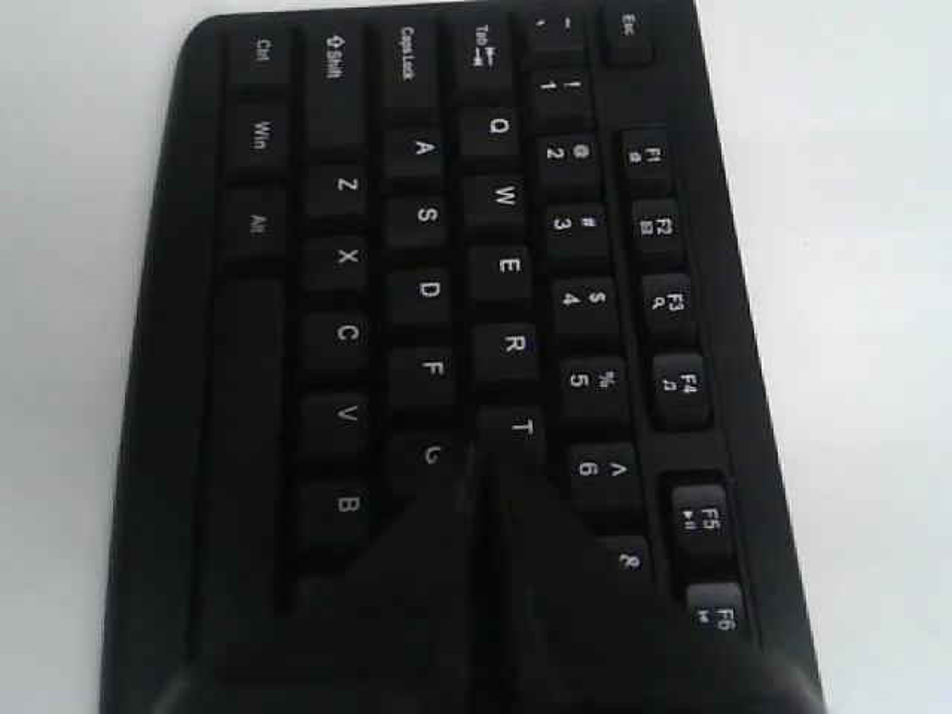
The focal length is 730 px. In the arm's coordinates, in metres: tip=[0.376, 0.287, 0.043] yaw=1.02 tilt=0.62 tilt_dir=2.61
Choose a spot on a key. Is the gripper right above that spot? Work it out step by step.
Key: pixel (335, 82)
Spot straight below the gripper: (481, 530)
Offset right in the picture ≈ -0.038 m
Offset up in the picture ≈ 0.108 m
Picture right, in the arm's axes = (cos(yaw), sin(yaw)) = (cos(1.02), sin(1.02)) = (0.523, 0.852)
Picture up, in the arm's axes = (-sin(yaw), cos(yaw)) = (-0.852, 0.523)
Move = offset right × picture right + offset up × picture up = -0.038 × (0.523, 0.852) + 0.108 × (-0.852, 0.523) = (-0.112, 0.024) m
New position = tip + move = (0.376, 0.287) + (-0.112, 0.024) = (0.264, 0.311) m
Distance to move = √((-0.112)² + 0.024²) = 0.115 m
Lined up (within 0.02 m)? 0.115 ≥ 0.02, so no
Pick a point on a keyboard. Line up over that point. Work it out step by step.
Keyboard: pixel (441, 223)
Spot straight below the gripper: (481, 530)
Offset right in the picture ≈ -0.010 m
Offset up in the picture ≈ 0.069 m
Picture right, in the arm's axes = (cos(yaw), sin(yaw)) = (cos(1.02), sin(1.02)) = (0.523, 0.852)
Picture up, in the arm's axes = (-sin(yaw), cos(yaw)) = (-0.852, 0.523)
Move = offset right × picture right + offset up × picture up = -0.010 × (0.523, 0.852) + 0.069 × (-0.852, 0.523) = (-0.064, 0.028) m
New position = tip + move = (0.376, 0.287) + (-0.064, 0.028) = (0.312, 0.315) m
Distance to move = √((-0.064)² + 0.028²) = 0.070 m
Lined up before moving (within 0.02 m)? 0.070 ≥ 0.02, so no
